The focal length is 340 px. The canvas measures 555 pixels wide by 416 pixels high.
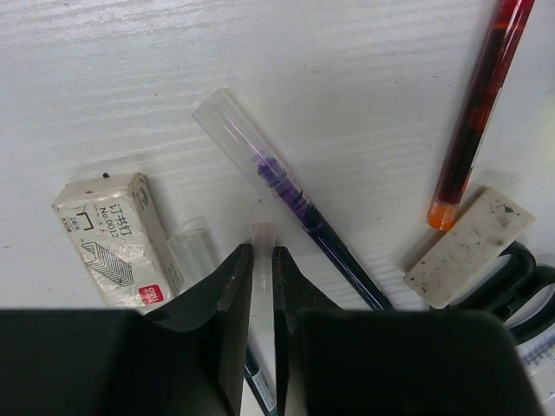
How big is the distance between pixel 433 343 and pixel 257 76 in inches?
4.23

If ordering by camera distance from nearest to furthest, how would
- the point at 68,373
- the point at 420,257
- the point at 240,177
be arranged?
the point at 68,373, the point at 240,177, the point at 420,257

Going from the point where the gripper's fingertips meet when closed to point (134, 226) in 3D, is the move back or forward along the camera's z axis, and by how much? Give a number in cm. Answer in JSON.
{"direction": "back", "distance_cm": 2.6}

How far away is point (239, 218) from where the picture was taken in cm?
14.2

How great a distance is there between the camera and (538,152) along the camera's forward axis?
137mm

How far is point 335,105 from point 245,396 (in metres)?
0.16

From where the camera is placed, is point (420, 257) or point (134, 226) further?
point (420, 257)

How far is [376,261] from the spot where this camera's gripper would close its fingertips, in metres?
0.05

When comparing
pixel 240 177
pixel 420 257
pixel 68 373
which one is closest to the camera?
pixel 68 373

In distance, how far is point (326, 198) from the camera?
5.52 inches

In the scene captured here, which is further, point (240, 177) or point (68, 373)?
point (240, 177)

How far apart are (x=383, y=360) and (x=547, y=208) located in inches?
6.40

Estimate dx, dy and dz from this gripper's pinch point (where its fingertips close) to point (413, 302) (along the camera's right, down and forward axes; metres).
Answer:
(0.074, 0.027, 0.018)

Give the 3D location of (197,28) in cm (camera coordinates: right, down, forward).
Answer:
(-2.5, -6.1, 11.1)

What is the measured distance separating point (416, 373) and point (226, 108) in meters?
0.11

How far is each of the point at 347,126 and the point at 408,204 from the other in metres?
0.04

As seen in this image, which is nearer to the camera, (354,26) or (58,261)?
(354,26)

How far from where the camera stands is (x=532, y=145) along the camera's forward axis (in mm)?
136

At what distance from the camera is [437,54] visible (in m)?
0.12

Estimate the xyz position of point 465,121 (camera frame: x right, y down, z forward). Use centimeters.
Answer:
(7.1, -3.4, 12.5)

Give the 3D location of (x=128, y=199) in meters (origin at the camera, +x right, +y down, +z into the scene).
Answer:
(-0.051, -0.005, 0.120)

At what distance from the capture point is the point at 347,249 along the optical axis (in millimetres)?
147

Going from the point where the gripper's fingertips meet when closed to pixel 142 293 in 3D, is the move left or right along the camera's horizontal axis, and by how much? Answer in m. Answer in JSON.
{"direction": "left", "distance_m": 0.048}

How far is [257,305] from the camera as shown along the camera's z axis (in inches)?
6.36

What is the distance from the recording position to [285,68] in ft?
0.39

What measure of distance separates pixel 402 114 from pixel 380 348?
0.11 meters

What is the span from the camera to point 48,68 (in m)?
0.11
